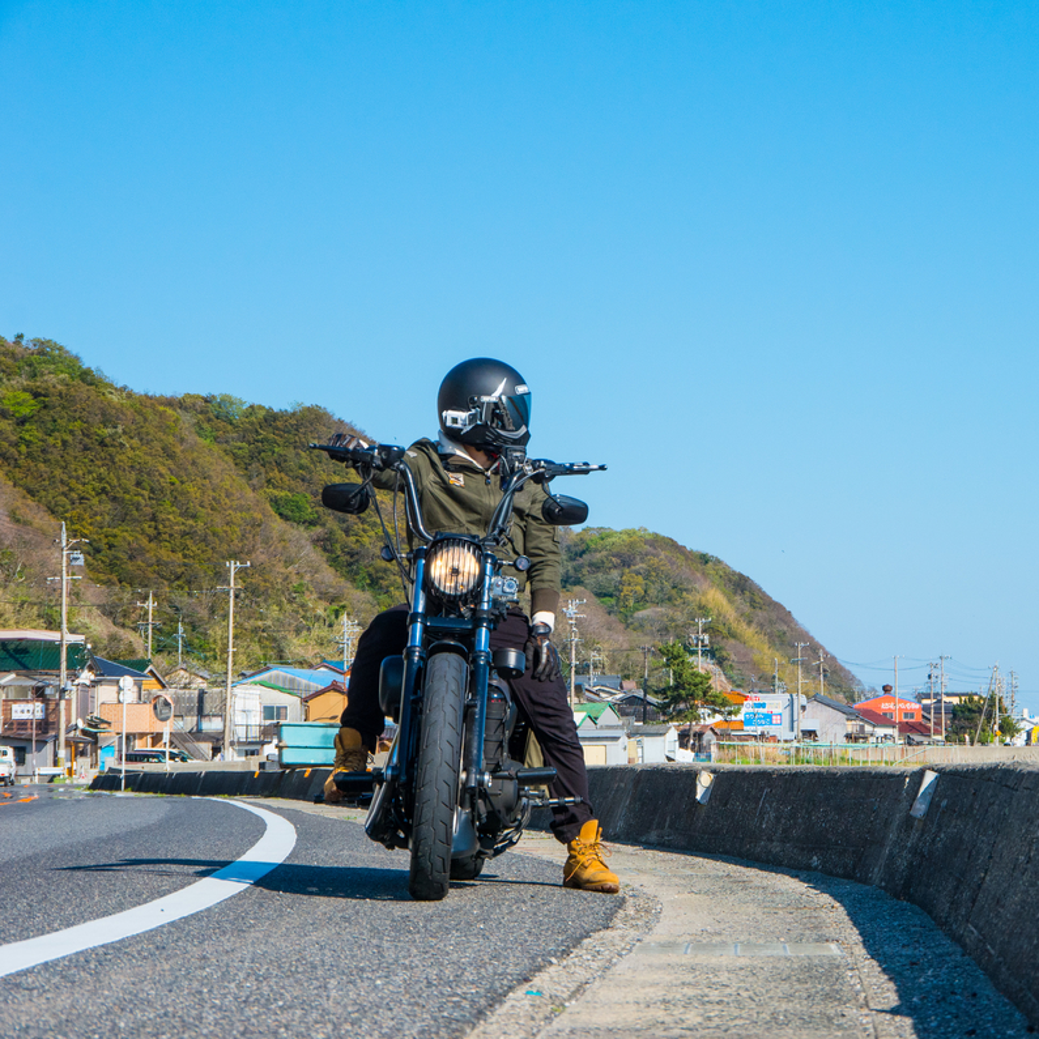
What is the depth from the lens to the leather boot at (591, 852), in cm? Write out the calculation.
Opposite edges: (591, 819), (592, 891)
Physical size across the view ≈ 20.4 cm
Apparent size = sqrt((592 - 591)^2 + (891 - 819)^2) = 72 px
Focal length ≈ 3120 px
Distance = focal length * physical size / apparent size = 3120 * 20.4 / 72 = 884.0 cm
